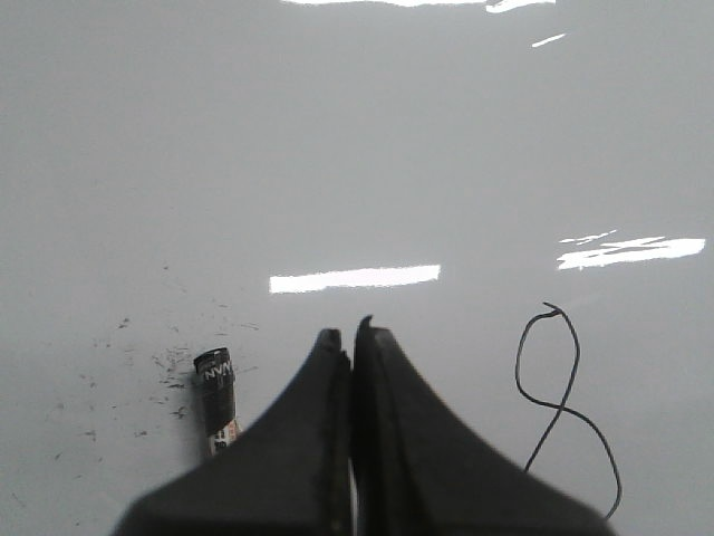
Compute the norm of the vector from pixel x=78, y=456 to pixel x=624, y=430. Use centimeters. 37.0 cm.
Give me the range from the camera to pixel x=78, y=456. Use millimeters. 327 mm.
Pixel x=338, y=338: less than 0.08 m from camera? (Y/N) N.
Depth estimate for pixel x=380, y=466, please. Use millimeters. 80 mm.
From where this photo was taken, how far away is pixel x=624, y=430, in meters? 0.406 m.
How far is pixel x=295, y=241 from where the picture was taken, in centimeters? 37.0 cm.
